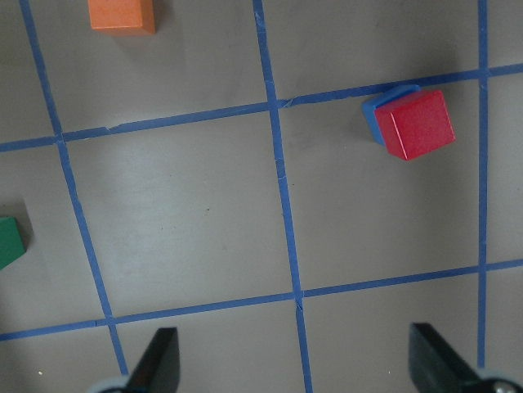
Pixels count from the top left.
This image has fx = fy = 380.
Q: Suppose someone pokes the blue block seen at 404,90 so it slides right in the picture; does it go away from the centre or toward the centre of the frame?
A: away from the centre
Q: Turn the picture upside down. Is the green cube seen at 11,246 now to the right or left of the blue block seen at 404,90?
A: right
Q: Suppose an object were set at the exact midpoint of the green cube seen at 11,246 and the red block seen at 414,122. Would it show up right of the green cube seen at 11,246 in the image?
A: yes
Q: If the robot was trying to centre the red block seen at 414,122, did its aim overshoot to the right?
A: no
